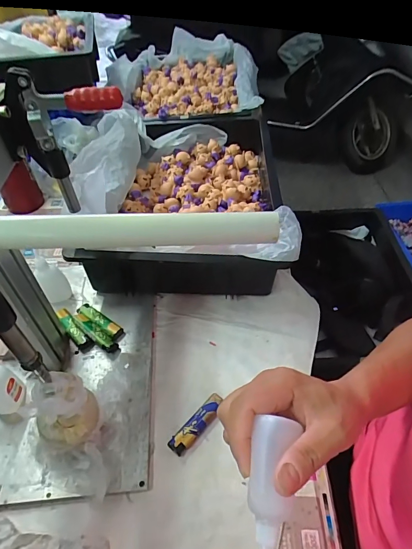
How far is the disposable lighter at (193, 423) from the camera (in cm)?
42.5
